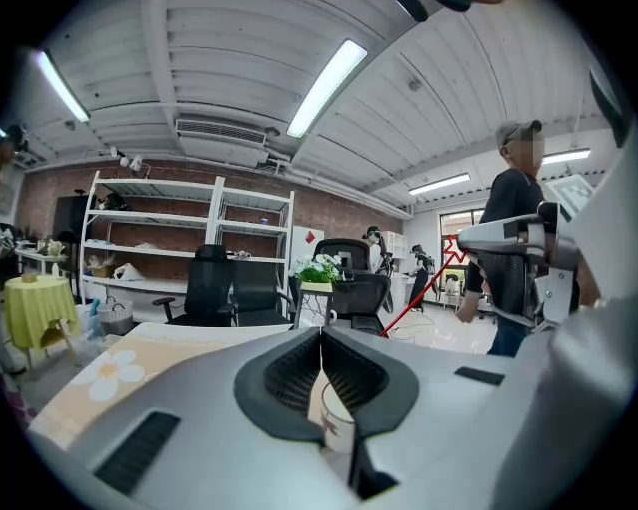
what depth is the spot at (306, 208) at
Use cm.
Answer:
276 cm, roughly.
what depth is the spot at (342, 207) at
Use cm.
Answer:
318 cm, roughly.
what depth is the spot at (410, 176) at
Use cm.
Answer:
232 cm, roughly.
